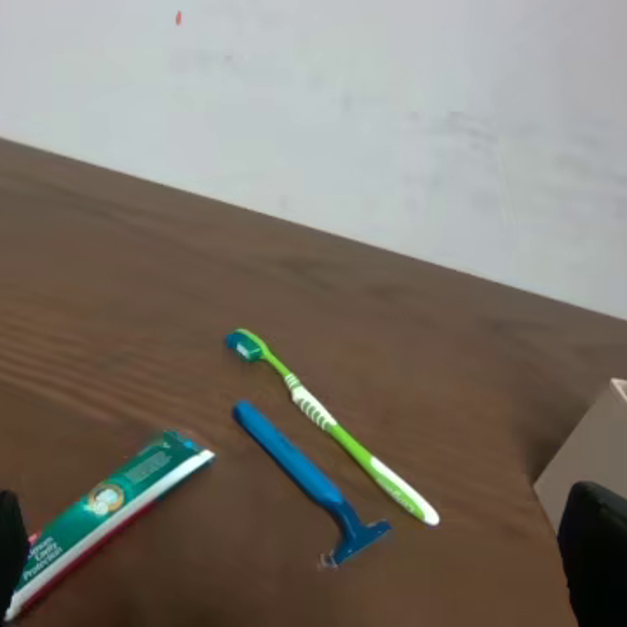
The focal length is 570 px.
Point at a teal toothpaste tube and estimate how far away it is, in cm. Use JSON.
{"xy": [173, 458], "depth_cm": 29.5}
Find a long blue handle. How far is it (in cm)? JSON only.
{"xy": [316, 485], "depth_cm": 29.9}
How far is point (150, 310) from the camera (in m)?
0.421
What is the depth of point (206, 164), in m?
0.600
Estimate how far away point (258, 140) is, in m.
0.578
